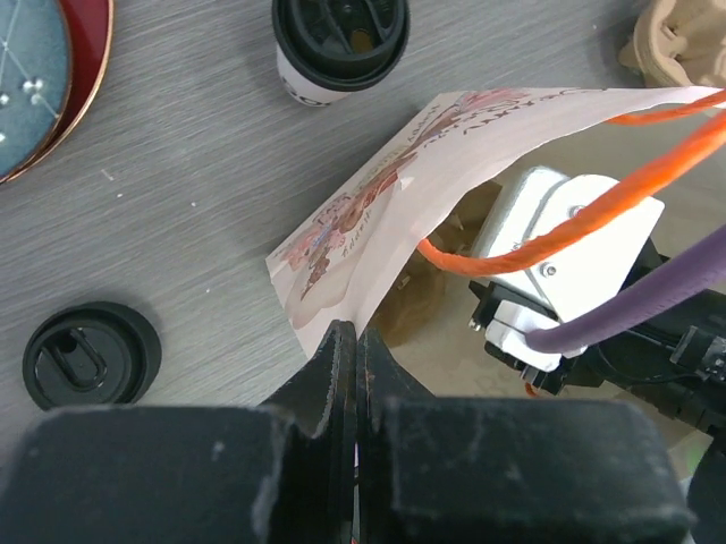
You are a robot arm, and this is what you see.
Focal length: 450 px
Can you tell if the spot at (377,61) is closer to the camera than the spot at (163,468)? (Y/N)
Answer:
N
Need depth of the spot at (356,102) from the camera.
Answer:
Approx. 395 mm
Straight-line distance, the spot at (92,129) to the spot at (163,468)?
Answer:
Approx. 388 mm
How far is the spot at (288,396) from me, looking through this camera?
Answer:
Approx. 84 mm
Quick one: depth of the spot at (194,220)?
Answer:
Approx. 369 mm
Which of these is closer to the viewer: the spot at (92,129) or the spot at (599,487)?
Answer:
The spot at (599,487)
